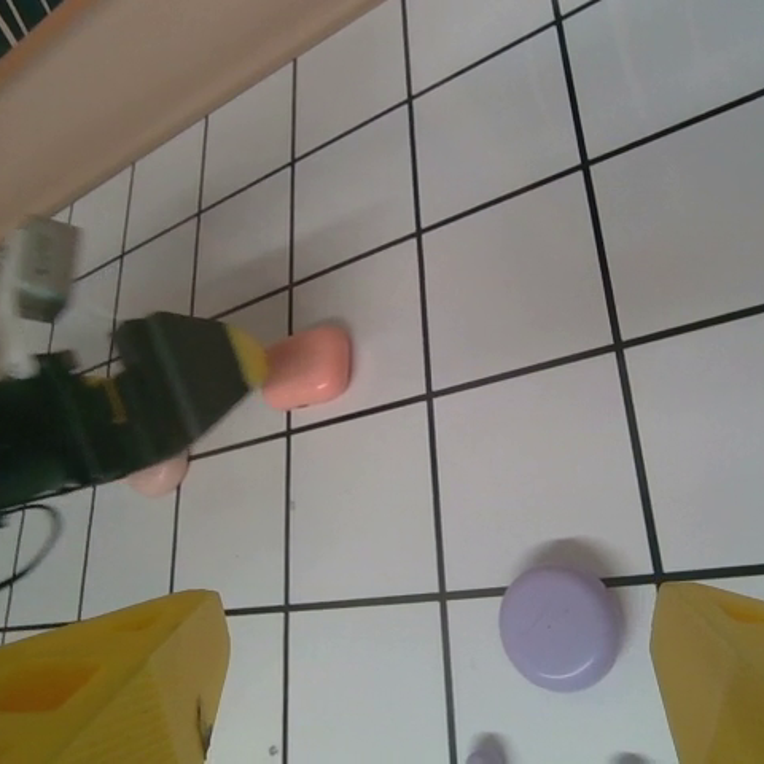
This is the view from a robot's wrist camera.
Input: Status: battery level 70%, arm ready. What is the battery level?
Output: 70%
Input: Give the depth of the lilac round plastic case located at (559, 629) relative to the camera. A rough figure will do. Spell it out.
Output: ten inches
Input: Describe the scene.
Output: A white tiled surface with dark grid lines is seen from between two yellow gripper jaws. A round purple object lies near the jaws, and a dark arm with a yellow tip reaches in from the left beside a pink rounded object. A beige edge runs across the upper left corner.
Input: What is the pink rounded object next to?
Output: It is next to the yellow tip of a dark robotic-looking arm, on the tiled surface.
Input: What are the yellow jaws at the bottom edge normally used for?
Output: They are normally used for gripping and picking up objects.
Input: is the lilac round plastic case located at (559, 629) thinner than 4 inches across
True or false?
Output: true
